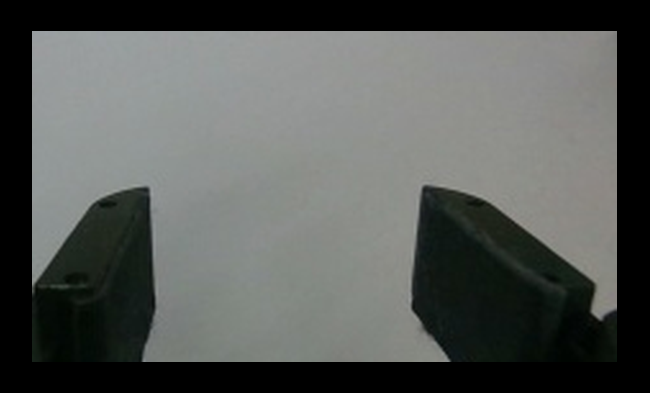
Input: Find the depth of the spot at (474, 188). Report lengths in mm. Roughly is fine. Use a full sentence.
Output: By my estimate, the spot at (474, 188) is 210 millimetres from the camera.
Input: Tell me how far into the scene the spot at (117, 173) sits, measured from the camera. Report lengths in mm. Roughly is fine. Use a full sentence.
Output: The depth of the spot at (117, 173) is 194 millimetres.
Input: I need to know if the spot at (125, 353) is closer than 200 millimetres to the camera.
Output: yes
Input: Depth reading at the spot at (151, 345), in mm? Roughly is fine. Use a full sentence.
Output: The distance from the camera to the spot at (151, 345) is 158 millimetres.
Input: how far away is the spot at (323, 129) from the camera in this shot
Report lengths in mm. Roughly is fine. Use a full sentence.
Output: The camera sees the spot at (323, 129) at a depth of 220 millimetres.
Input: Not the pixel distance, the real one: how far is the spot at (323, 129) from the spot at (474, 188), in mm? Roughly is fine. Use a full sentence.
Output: The spot at (323, 129) and the spot at (474, 188) are 60 millimetres apart.
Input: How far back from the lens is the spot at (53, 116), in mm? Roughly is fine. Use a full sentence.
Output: From the lens, the spot at (53, 116) is about 206 millimetres away.
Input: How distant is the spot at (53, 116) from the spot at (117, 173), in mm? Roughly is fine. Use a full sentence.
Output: The distance from the spot at (117, 173) to the spot at (53, 116) is 41 millimetres.
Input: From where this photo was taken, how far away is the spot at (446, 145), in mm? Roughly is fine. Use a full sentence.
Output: The distance from the camera to the spot at (446, 145) is 222 millimetres.
